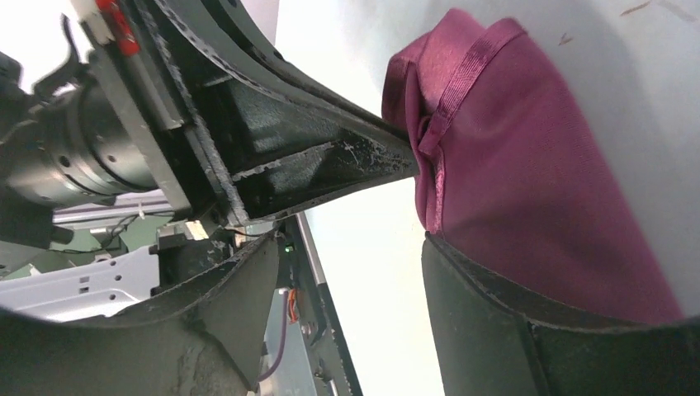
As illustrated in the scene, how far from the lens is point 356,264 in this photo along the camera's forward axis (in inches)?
11.24

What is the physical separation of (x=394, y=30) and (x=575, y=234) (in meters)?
0.150

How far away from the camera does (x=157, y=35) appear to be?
12.4cm

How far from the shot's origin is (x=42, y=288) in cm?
33.4

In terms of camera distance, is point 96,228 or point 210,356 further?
point 96,228

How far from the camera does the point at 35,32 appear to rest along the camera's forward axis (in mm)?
430

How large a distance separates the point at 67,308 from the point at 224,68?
333mm

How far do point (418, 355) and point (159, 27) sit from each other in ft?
0.681

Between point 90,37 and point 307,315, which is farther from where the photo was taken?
point 307,315

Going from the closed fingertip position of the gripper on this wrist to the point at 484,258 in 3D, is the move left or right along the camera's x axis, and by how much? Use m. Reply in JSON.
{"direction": "right", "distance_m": 0.048}

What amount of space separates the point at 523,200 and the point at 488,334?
5.0cm

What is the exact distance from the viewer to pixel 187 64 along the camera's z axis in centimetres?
13.2

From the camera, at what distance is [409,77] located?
5.48 inches

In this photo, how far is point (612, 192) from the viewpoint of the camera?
9.5 centimetres

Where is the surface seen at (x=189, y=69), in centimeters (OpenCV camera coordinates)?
(-6.1, -4.8, 13.3)

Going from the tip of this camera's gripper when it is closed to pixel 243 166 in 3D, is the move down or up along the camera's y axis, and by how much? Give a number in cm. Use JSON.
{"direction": "up", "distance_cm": 3.1}

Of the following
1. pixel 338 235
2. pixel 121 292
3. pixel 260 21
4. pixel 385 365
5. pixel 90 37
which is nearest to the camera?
pixel 90 37

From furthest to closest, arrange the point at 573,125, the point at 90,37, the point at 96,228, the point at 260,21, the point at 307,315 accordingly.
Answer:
the point at 96,228
the point at 260,21
the point at 307,315
the point at 90,37
the point at 573,125

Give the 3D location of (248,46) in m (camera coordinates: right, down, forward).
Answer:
(-0.046, -0.066, 0.154)

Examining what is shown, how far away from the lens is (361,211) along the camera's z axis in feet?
0.873

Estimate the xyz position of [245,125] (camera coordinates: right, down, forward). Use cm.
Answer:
(-4.5, -3.1, 15.0)

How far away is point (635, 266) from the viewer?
0.091m

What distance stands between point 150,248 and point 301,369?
26.6 centimetres

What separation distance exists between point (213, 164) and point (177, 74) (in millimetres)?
36

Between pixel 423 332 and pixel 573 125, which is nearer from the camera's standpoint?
pixel 573 125

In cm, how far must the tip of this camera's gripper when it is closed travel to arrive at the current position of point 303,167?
3.7

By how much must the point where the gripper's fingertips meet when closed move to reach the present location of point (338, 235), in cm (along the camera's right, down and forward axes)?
(-1.2, 1.6, 16.7)
